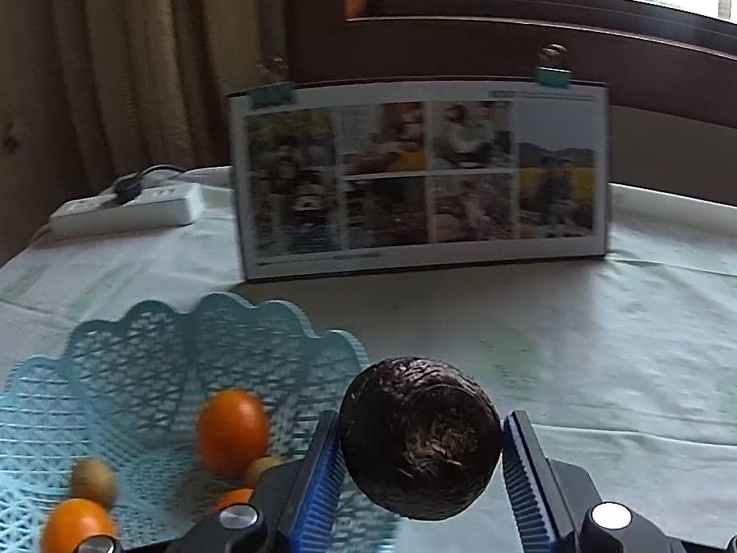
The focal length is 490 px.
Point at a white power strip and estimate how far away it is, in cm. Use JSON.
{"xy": [171, 203], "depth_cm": 43.7}
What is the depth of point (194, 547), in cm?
6.7
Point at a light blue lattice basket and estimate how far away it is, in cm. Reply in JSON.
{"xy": [123, 393], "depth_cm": 23.0}
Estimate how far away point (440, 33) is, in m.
0.672
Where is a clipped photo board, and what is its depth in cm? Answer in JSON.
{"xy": [401, 175], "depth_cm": 34.9}
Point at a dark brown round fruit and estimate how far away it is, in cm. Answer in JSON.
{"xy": [418, 429], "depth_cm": 10.6}
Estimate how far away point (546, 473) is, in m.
0.092
